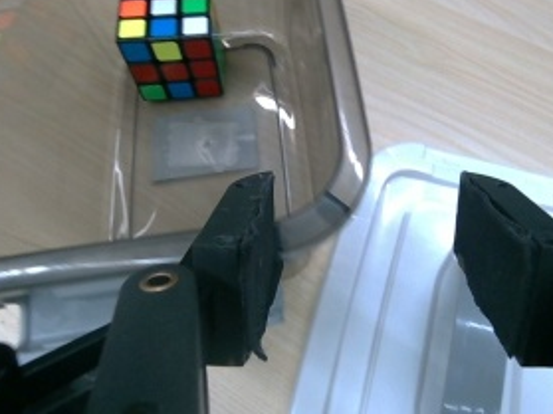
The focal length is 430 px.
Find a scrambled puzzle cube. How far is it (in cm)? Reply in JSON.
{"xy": [169, 46], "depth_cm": 26.0}
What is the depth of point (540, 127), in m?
0.30
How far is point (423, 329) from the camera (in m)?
0.24
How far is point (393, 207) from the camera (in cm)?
27.0
